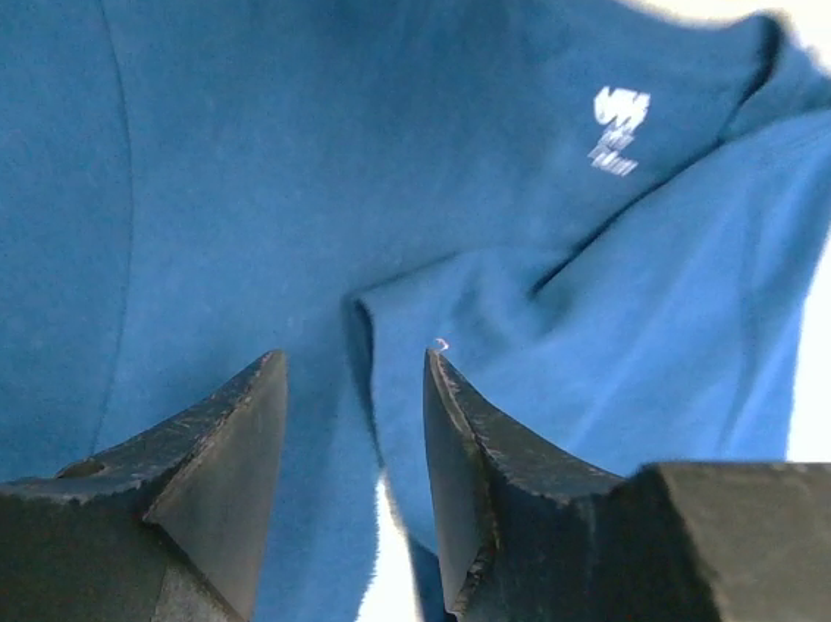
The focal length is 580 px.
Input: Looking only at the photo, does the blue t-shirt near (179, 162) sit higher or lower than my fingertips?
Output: In the photo, the blue t-shirt near (179, 162) appears higher than the fingertips.
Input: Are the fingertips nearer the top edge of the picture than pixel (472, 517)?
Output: Yes.
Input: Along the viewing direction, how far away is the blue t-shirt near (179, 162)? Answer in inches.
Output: 6.9 inches.
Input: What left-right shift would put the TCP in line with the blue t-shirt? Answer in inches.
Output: My estimate is 2.1 inches left.
